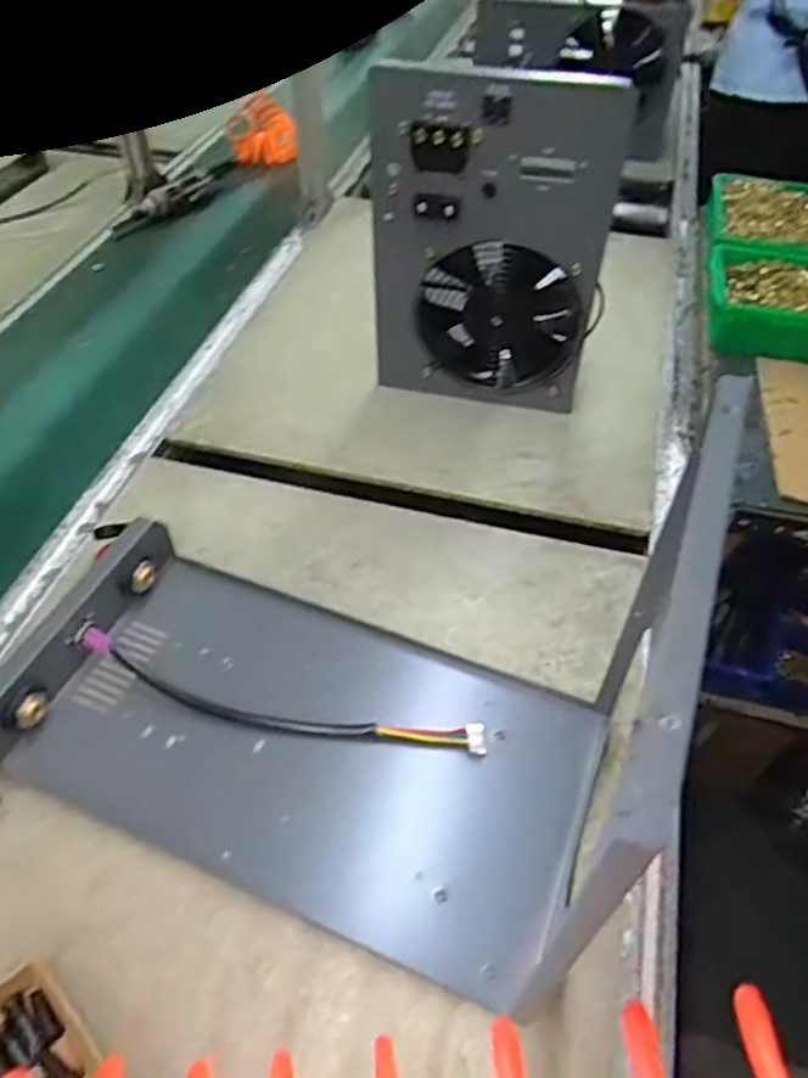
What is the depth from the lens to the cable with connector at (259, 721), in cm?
67.2
